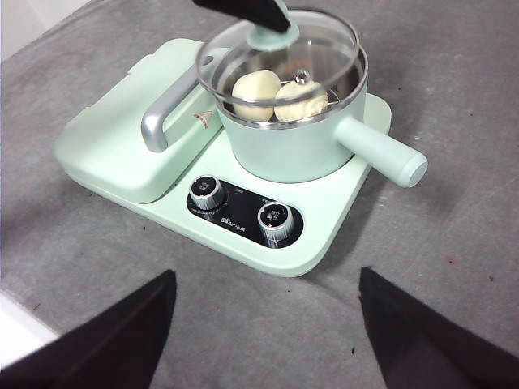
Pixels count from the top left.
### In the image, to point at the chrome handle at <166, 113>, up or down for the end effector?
Needs to go up.

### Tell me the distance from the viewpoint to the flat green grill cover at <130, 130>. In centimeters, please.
42.3 cm or so.

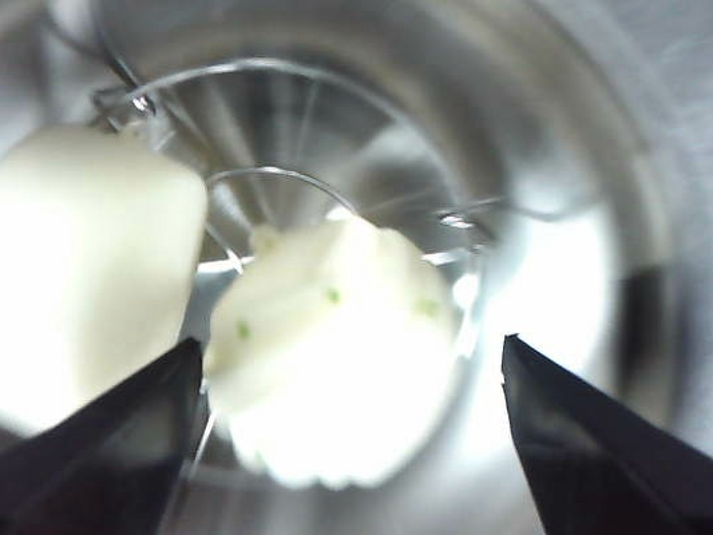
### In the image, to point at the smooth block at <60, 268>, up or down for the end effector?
Needs to go up.

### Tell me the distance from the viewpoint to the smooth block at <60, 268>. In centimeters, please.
10.5 cm or so.

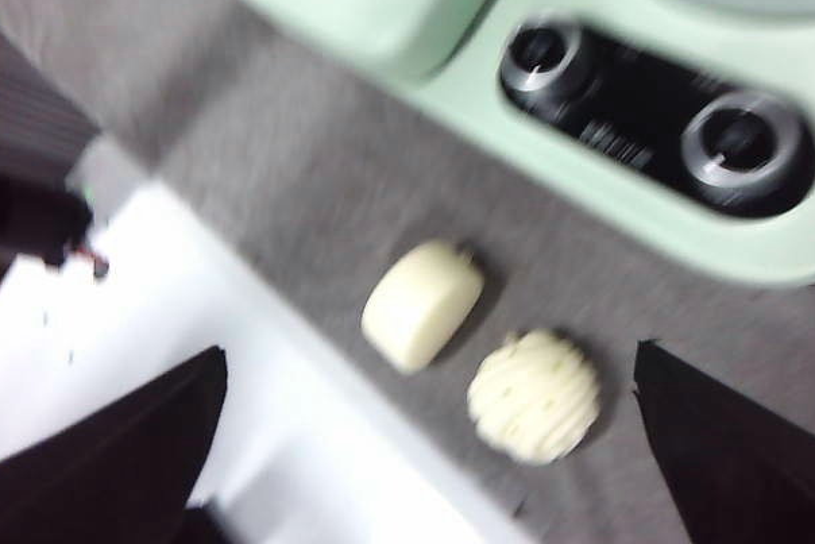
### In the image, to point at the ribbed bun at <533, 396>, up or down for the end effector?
Needs to go down.

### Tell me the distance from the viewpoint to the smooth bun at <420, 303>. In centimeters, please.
29.0 cm or so.

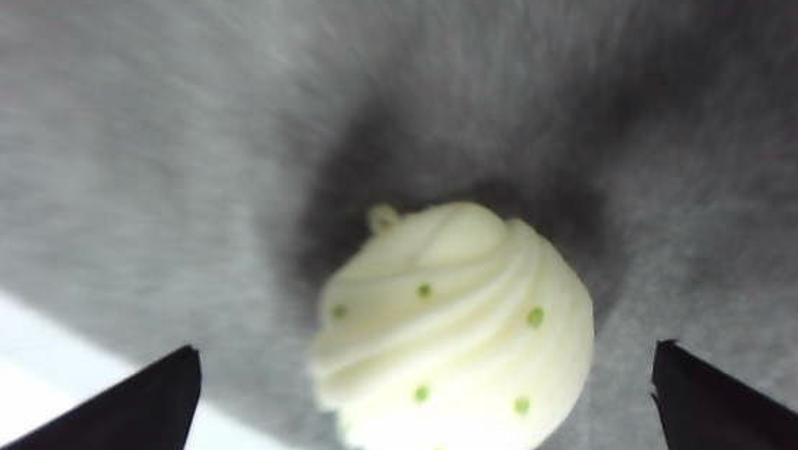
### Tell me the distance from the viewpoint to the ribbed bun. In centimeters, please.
12.0 cm or so.

